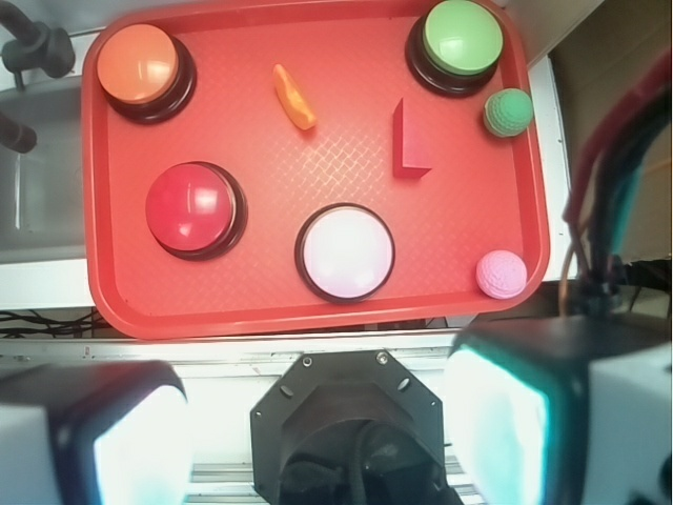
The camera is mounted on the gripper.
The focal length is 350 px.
What distance separates pixel (226, 415) from the camera in inches? Format: JSON
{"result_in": 11.6}
does the camera sit more than 14in from the orange button at (142, 65)
Format: JSON
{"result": false}
